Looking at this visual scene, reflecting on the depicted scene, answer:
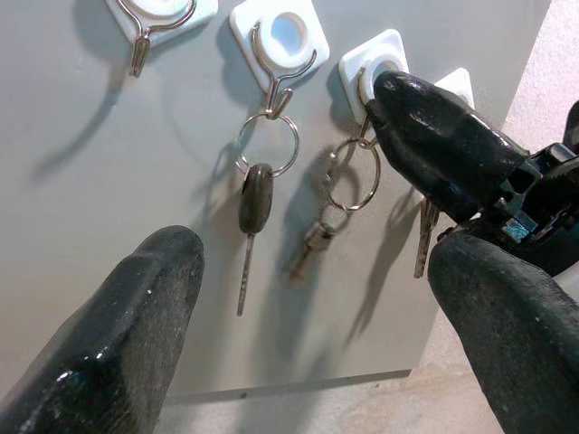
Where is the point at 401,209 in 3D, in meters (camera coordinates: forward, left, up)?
(0.242, -0.073, 0.004)

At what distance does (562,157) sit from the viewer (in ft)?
0.460

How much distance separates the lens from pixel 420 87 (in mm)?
157

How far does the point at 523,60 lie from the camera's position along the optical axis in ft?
0.850

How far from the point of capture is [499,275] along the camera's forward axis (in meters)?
0.075

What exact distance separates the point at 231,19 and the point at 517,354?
163 mm

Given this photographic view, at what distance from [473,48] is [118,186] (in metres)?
0.226

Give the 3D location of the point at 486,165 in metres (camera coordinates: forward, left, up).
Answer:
(0.148, -0.079, 0.021)

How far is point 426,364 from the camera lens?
12.42 inches

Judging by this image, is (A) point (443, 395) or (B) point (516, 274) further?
(A) point (443, 395)

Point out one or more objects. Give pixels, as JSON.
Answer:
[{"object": "key ring", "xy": [354, 174]}]

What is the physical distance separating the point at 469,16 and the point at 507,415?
23.2 centimetres

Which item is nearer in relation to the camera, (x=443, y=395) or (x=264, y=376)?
(x=264, y=376)

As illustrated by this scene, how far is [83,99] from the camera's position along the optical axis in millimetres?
147

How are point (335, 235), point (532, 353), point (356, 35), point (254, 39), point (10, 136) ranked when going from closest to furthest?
point (532, 353) → point (10, 136) → point (254, 39) → point (356, 35) → point (335, 235)

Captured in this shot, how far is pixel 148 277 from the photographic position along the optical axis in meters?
0.069

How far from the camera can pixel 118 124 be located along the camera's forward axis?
6.09 inches
